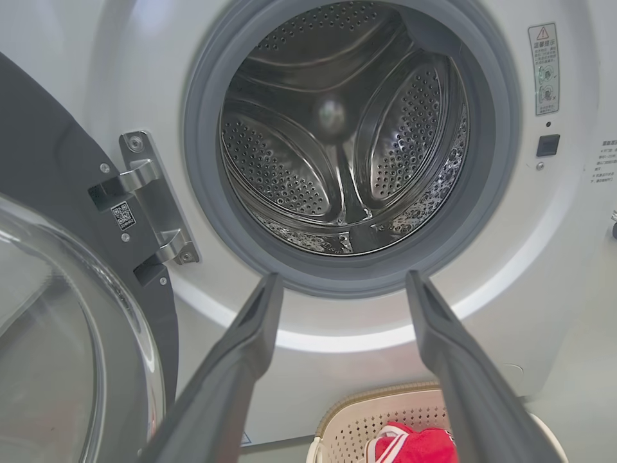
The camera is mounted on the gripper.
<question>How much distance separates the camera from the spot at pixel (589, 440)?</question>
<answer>16.6 inches.</answer>
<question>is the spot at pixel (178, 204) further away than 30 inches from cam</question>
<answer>No.</answer>
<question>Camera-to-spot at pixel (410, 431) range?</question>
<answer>16.0 inches.</answer>
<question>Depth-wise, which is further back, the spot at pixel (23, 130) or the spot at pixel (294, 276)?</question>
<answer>The spot at pixel (294, 276).</answer>
